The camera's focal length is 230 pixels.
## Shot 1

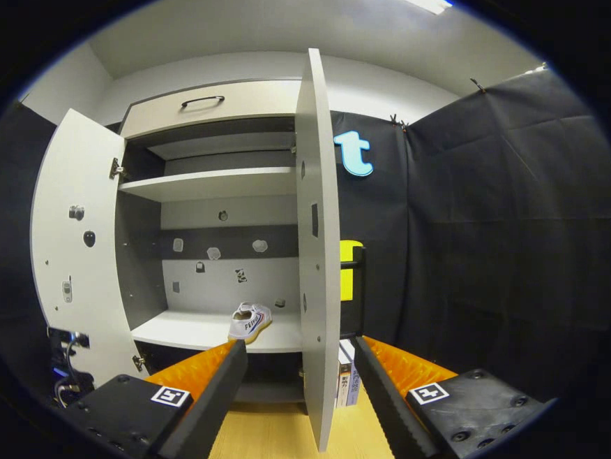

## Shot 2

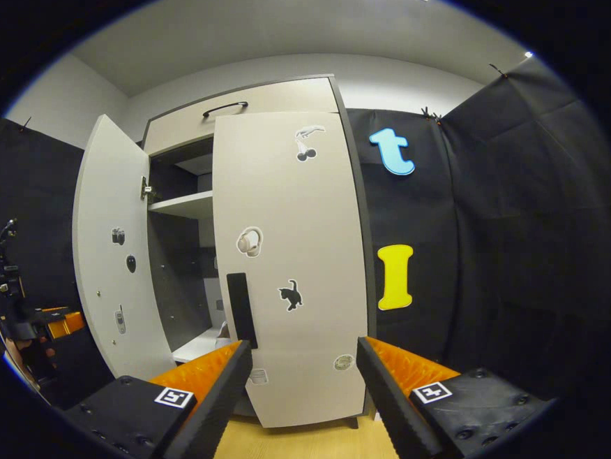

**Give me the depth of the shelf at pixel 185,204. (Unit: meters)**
0.487 m

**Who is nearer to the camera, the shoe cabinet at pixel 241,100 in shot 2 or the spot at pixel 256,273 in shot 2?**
The spot at pixel 256,273 in shot 2

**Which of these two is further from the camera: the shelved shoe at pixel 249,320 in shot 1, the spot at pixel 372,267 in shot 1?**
The spot at pixel 372,267 in shot 1

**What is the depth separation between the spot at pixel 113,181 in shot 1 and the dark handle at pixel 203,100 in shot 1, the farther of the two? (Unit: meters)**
0.058 m

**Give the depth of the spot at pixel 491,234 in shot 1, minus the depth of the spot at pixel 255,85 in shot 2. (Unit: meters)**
0.197 m

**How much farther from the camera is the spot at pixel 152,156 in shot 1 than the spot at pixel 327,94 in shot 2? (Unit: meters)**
0.143 m

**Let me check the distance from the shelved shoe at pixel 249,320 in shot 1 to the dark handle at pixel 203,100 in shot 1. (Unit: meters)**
0.650 m

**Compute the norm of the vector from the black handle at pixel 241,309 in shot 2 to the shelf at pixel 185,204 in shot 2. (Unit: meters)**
0.320 m

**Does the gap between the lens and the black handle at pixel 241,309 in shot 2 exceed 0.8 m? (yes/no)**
No

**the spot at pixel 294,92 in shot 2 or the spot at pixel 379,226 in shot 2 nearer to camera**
The spot at pixel 294,92 in shot 2

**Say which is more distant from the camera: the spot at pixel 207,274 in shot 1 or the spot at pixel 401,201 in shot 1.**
The spot at pixel 401,201 in shot 1

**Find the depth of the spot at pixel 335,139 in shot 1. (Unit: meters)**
1.066 m

